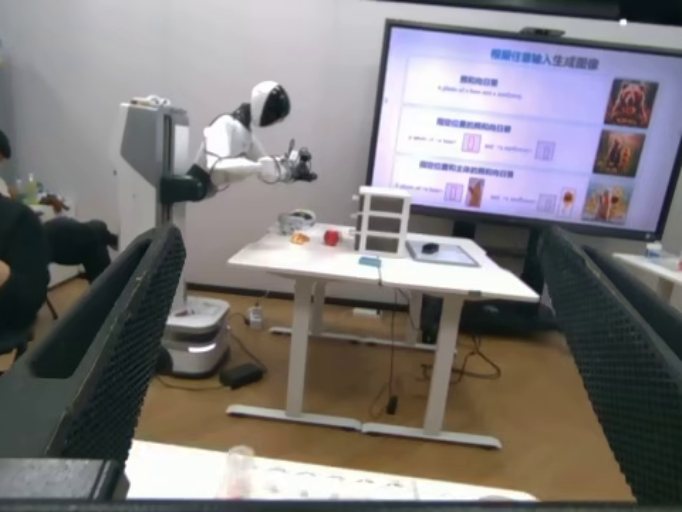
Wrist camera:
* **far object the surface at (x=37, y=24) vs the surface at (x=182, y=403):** The surface at (x=37, y=24)
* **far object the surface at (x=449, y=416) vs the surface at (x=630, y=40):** The surface at (x=630, y=40)
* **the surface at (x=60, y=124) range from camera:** 10.6 ft
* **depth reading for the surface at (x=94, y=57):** 10.2 ft
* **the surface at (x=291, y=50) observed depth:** 10.0 ft
